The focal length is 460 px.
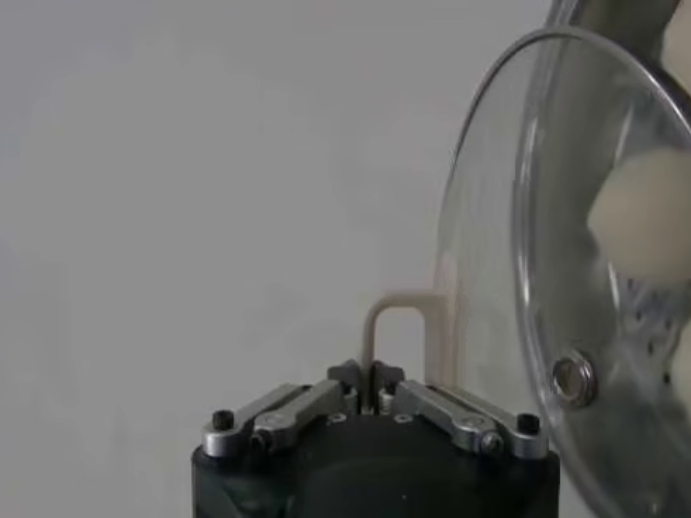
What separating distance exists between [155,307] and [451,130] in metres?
0.400

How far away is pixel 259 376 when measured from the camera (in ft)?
1.757

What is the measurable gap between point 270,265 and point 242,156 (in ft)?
0.420

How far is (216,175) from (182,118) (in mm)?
75

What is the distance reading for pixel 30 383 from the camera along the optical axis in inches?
21.20

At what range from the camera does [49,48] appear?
0.523 m

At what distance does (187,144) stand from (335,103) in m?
0.176

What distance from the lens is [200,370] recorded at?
0.536m

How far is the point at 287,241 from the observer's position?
20.98 inches

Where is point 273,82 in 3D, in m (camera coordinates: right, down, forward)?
(-0.082, -0.201, 0.527)

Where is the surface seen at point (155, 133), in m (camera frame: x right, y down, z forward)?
(-0.219, -0.145, 0.528)

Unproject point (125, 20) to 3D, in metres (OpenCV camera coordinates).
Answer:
(-0.252, -0.273, 0.523)

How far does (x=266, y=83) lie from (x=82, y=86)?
21.4 cm

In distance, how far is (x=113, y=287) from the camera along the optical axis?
1.752 feet

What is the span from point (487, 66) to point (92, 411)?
61.4 centimetres

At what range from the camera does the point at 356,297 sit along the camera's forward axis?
1.760ft

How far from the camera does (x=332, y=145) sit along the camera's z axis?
20.90 inches

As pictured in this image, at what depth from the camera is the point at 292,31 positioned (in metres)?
0.525
